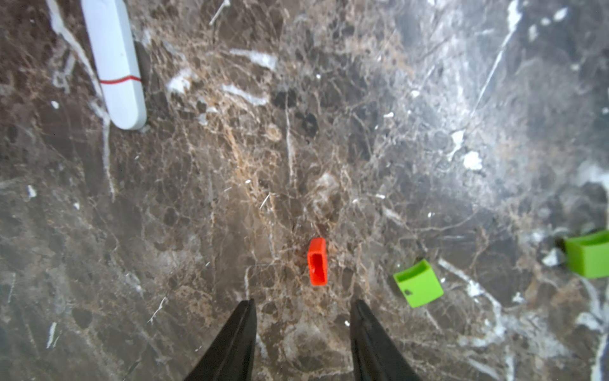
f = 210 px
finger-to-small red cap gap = 3 cm
